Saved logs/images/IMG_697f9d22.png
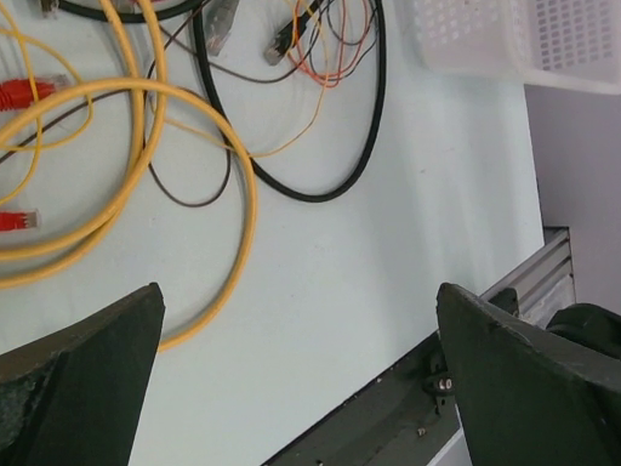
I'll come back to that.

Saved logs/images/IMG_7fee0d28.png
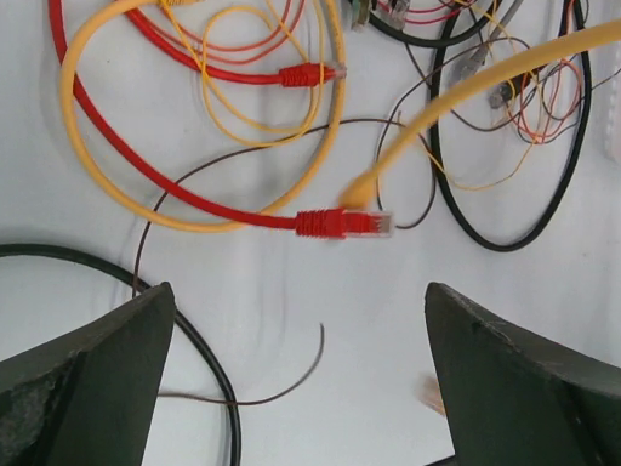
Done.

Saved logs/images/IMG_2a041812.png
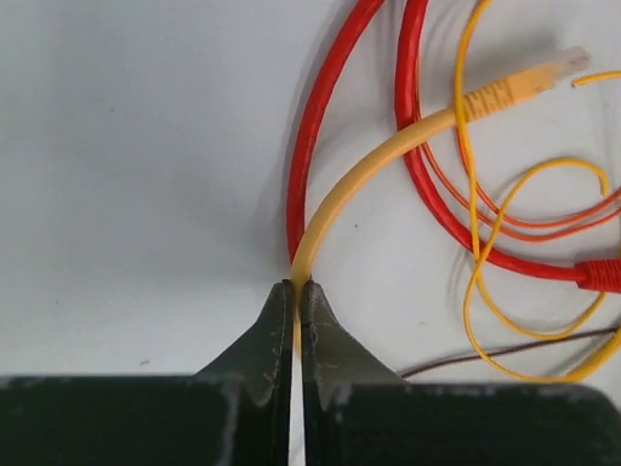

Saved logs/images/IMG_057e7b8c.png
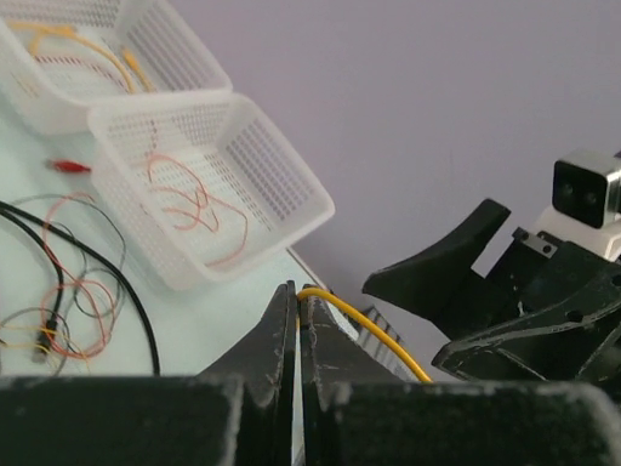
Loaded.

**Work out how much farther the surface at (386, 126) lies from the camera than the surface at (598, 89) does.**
12.5 cm

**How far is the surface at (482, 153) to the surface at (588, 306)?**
48.6 cm

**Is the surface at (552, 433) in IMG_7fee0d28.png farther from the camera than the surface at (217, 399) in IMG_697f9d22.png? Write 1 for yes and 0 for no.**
0

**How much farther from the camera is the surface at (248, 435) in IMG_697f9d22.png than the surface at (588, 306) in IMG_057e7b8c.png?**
7.7 cm

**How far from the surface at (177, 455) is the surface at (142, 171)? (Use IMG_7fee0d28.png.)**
16.4 cm

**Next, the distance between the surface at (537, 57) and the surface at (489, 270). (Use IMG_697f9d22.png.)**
30.6 cm

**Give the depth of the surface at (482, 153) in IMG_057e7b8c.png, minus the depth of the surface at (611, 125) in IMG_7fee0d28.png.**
22.5 cm

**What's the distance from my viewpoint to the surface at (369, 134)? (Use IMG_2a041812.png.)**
14.7 cm

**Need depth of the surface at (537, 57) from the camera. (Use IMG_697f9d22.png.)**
64.3 cm

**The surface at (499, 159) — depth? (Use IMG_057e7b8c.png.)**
70.0 cm

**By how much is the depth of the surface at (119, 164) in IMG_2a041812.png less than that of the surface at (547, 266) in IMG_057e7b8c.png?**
17.5 cm

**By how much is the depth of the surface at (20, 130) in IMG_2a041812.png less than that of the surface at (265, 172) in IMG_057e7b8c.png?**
69.9 cm

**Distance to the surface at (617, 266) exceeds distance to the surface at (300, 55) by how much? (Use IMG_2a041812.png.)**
5.3 cm

